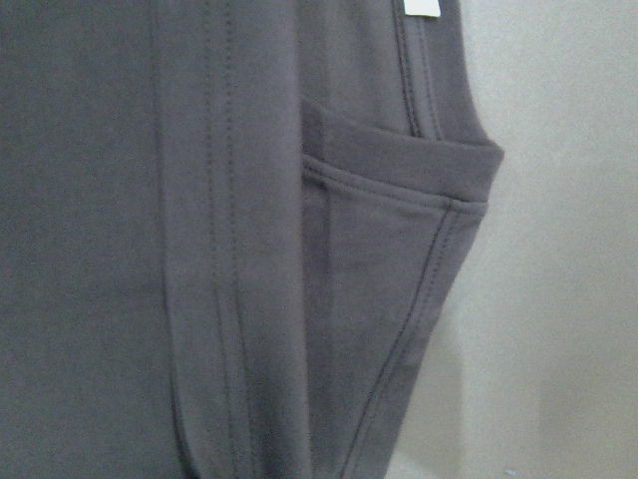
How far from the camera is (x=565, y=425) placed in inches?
6.58

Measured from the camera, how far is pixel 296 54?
14.3 cm

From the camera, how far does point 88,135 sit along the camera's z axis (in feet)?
0.45

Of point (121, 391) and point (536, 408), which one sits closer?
point (121, 391)

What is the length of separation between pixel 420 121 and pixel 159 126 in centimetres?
8.3

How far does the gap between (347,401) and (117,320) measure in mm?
77

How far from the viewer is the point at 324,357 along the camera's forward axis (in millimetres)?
148

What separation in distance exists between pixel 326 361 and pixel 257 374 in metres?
0.02

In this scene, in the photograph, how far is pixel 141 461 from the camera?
143mm

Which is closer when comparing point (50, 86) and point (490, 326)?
point (50, 86)

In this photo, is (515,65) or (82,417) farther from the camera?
(515,65)

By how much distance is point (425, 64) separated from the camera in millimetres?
152

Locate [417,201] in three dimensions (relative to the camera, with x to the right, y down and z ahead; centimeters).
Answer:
(3.2, -1.2, 15.2)

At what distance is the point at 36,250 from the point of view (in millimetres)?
136

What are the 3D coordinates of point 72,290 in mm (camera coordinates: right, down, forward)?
(-74, 16, 138)

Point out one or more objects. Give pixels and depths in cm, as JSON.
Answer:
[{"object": "layered cloth", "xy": [199, 250], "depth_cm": 14.3}]

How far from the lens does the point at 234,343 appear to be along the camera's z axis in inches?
5.69

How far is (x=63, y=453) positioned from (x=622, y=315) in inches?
7.74
